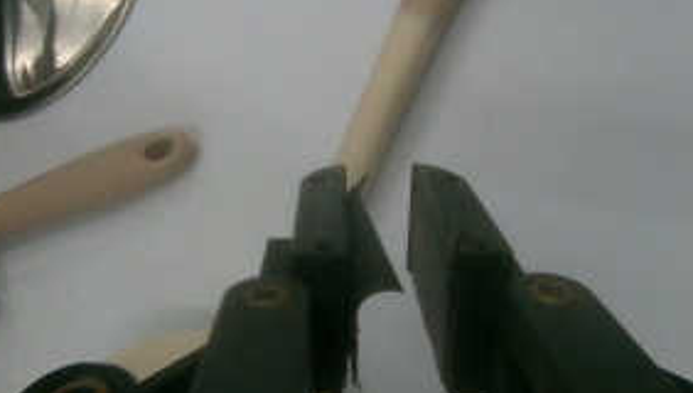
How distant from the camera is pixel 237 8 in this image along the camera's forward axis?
0.208 metres

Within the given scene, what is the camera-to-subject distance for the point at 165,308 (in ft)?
0.652

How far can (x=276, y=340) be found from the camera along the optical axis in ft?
0.205

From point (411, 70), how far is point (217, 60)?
0.078 meters

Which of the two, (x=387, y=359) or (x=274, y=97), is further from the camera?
(x=274, y=97)

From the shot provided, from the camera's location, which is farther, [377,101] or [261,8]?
[261,8]

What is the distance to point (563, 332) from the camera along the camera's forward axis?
0.207 feet

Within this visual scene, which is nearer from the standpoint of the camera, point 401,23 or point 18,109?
point 401,23

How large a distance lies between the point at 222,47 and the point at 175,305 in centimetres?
10.1

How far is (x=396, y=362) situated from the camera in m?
0.170

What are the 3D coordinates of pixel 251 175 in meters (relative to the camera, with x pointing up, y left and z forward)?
(0.008, 0.035, 0.195)

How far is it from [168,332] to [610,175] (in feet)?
0.521

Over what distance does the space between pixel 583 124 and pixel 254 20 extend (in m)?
0.125

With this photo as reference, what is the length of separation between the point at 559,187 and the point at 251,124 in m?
0.108

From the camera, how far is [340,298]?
0.078 metres

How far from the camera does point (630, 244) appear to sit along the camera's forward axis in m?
0.156

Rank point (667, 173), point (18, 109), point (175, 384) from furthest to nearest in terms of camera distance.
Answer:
point (18, 109) → point (667, 173) → point (175, 384)

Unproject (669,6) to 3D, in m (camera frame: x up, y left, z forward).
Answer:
(0.058, -0.099, 0.163)

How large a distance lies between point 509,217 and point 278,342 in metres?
0.120

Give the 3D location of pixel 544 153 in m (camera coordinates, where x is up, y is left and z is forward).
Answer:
(0.013, -0.061, 0.166)

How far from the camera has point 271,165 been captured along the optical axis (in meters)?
0.194

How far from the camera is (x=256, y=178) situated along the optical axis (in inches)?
7.65

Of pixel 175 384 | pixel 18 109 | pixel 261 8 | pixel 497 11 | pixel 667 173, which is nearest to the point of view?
pixel 175 384
